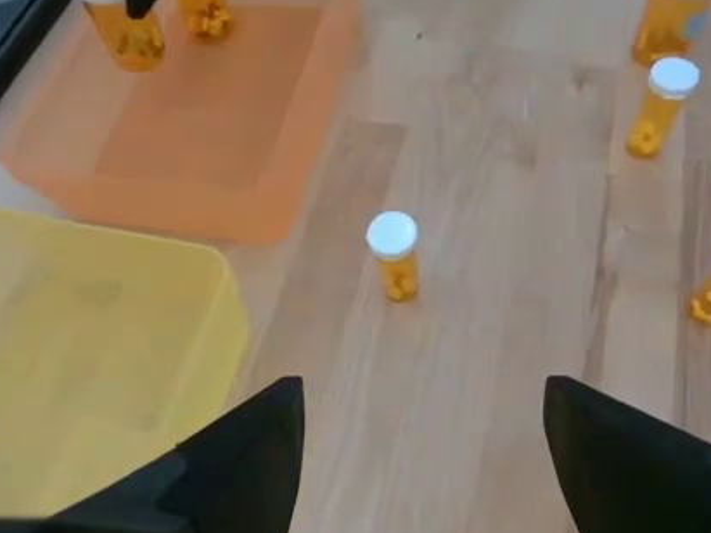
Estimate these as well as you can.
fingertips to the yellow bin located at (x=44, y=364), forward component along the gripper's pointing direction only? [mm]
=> 220 millimeters.
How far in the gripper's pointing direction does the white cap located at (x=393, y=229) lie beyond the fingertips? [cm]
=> 19.5 centimeters.
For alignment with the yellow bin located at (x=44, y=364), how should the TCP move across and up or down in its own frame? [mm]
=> Left 221 millimeters, down 99 millimeters.
